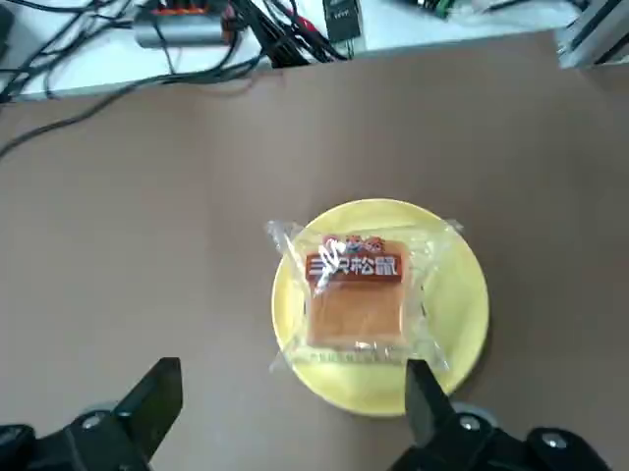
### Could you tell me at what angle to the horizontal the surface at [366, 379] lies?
10 degrees

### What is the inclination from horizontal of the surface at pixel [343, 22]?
12 degrees

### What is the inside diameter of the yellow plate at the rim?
7.0 inches

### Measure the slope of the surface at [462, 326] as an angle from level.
26 degrees

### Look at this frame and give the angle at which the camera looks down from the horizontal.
80 degrees

